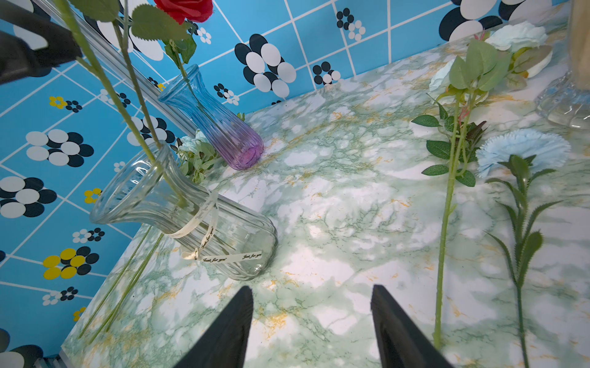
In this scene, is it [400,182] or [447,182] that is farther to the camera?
[400,182]

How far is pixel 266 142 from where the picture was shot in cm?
54.7

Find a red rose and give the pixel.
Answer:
[185,9]

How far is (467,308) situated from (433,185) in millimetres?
137

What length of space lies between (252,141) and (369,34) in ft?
1.137

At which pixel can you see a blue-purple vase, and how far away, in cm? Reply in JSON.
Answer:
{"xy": [216, 127], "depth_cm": 44.3}

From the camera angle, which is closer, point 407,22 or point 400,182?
point 400,182

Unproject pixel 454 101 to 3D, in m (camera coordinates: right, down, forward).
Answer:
(0.243, -0.121, 0.341)

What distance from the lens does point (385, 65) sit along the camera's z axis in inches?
19.33

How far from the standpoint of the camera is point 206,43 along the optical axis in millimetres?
559

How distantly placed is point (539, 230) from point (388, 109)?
275 mm

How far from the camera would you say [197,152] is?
2.009 feet

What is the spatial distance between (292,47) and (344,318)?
546mm

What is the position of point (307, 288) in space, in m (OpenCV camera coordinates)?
(0.001, 0.139, 0.283)

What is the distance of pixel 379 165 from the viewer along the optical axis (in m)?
0.341

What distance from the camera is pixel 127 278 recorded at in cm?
50.3

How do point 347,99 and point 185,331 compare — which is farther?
point 347,99

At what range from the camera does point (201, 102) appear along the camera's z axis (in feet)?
1.378

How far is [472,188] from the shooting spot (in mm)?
256
